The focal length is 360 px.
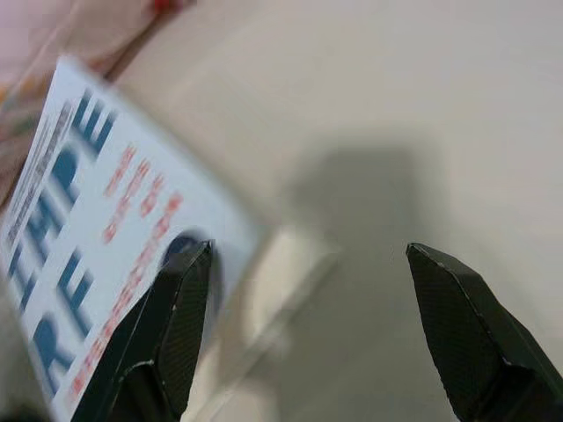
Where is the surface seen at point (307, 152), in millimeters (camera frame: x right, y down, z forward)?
(11, -24, 150)

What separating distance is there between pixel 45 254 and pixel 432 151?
0.19 m

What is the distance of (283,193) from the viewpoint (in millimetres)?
143

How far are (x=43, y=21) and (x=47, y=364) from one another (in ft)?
0.65

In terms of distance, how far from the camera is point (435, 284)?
0.09 meters

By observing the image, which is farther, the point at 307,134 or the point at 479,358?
the point at 307,134

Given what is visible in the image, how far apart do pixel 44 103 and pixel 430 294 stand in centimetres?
26.9

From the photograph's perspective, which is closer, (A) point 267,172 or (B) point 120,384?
(B) point 120,384

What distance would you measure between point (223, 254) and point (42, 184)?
0.495 ft

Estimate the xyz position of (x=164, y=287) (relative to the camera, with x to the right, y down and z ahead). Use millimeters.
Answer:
(-26, 17, 80)

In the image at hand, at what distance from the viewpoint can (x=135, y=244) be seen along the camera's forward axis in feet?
0.48

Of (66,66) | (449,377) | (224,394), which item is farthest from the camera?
(66,66)

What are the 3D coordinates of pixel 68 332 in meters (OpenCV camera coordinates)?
(-0.091, 0.053, 0.153)

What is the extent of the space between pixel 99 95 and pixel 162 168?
8.3 cm

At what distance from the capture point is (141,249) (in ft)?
0.47

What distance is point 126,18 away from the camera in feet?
0.82

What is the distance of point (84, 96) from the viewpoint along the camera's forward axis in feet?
0.67

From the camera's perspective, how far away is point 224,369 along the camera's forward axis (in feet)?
0.41

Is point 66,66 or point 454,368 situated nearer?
point 454,368

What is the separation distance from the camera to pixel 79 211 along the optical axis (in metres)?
0.18

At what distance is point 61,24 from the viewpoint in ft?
0.74

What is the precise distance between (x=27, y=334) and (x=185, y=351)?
13.7cm

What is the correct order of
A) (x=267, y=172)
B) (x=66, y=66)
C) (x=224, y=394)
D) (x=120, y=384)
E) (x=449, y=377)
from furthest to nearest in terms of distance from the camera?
(x=66, y=66), (x=267, y=172), (x=224, y=394), (x=449, y=377), (x=120, y=384)
